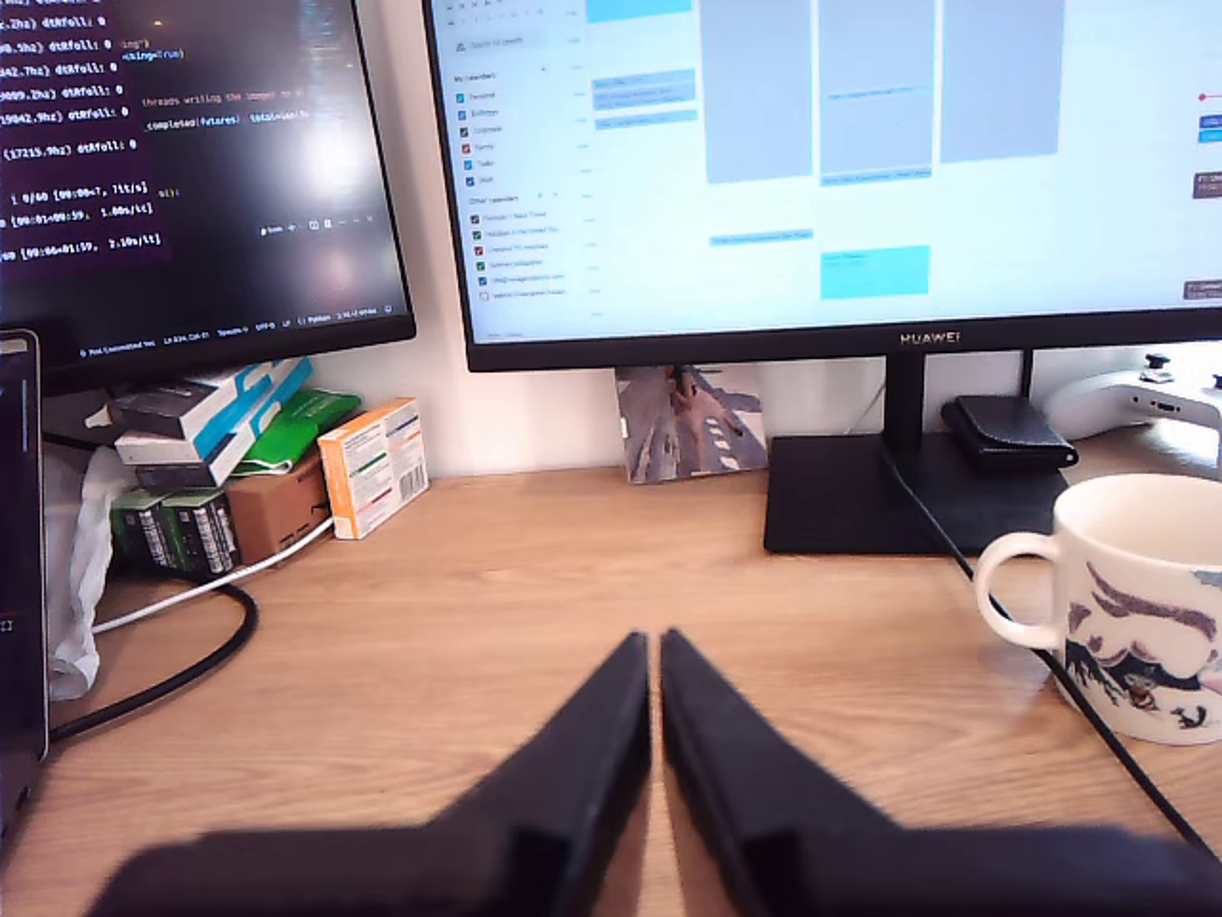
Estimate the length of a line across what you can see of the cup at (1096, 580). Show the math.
True size ≈ 9.6 cm
Endpoints: (1096, 478), (1096, 713)
Size in pixels = 713 - 478 = 235 px
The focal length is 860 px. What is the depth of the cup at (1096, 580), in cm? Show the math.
Distance = focal length * true size / size in pixels = 860 * 9.6 / 235 = 35.1 cm
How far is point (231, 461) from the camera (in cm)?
57.4
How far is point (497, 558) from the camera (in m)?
0.55
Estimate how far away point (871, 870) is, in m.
0.05
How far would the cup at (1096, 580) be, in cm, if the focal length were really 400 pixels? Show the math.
Distance = focal length * true size / size in pixels = 400 * 9.6 / 235 = 16.3 cm
